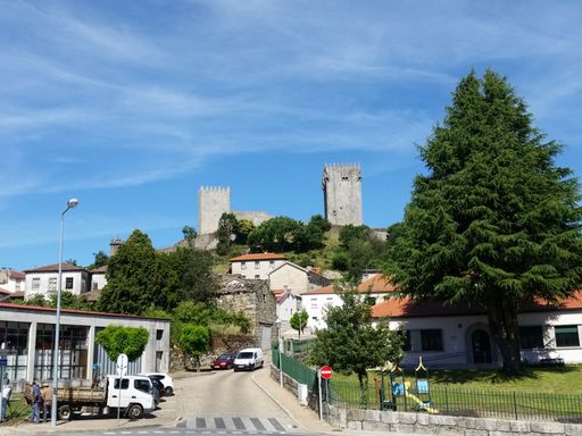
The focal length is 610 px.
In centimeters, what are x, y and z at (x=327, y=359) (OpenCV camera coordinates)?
(168, 643, 2768)

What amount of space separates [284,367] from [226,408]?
27.9ft

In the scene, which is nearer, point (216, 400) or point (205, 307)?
point (216, 400)

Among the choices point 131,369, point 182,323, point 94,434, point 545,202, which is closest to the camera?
point 94,434

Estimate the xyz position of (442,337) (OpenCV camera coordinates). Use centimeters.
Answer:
(1103, 872, 4431)

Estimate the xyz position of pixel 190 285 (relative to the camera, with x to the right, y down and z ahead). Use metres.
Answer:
(-10.79, 7.26, 65.28)

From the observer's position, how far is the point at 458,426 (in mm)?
19921

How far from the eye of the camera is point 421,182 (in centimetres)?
3843

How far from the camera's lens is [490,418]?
19.7m

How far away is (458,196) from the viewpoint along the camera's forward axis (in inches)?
1351

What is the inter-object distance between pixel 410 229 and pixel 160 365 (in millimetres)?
21055

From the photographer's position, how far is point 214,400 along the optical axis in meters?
30.3

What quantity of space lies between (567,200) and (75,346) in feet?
100

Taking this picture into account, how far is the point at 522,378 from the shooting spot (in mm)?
34036

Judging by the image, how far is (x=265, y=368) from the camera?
160 feet

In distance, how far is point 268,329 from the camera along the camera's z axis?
65.4 meters

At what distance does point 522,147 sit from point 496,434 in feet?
71.8

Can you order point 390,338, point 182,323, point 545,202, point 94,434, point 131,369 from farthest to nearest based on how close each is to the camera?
point 182,323
point 131,369
point 545,202
point 390,338
point 94,434

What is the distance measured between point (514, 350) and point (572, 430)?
19.2 metres

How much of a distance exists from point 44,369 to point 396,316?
24803mm

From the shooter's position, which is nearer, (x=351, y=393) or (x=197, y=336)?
(x=351, y=393)

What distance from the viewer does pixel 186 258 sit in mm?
67592

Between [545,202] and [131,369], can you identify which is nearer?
[545,202]
